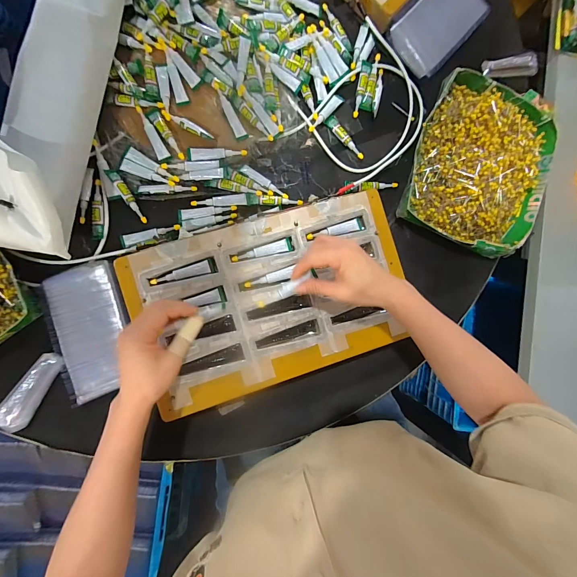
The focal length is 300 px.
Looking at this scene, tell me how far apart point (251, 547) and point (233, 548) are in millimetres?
17

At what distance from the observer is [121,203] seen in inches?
17.16

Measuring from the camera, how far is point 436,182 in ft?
1.576

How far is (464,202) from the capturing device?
0.471 m

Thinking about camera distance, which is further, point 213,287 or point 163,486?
point 163,486

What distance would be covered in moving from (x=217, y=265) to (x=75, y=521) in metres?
0.310

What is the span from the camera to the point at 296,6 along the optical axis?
1.556ft

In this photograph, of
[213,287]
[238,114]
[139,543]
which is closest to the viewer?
[213,287]

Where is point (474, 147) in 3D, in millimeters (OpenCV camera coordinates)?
(290, -219, 468)

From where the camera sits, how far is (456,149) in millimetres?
471

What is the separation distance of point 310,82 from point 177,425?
1.828 ft

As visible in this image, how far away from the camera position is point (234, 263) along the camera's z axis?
0.417 m

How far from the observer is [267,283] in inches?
16.67

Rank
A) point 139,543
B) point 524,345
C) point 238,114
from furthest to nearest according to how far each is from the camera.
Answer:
point 139,543, point 524,345, point 238,114

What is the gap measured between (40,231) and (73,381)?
0.198m

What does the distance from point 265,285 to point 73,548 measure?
1.105ft

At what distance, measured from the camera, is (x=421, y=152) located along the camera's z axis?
48.9 cm

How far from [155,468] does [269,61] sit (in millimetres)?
752

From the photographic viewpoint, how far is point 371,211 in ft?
1.459

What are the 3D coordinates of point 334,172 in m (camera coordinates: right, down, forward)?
(0.074, -0.185, 0.477)

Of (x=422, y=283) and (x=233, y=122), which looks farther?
(x=422, y=283)

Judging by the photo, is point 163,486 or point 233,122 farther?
point 163,486

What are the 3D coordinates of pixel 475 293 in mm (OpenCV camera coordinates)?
(310, 8, 500)
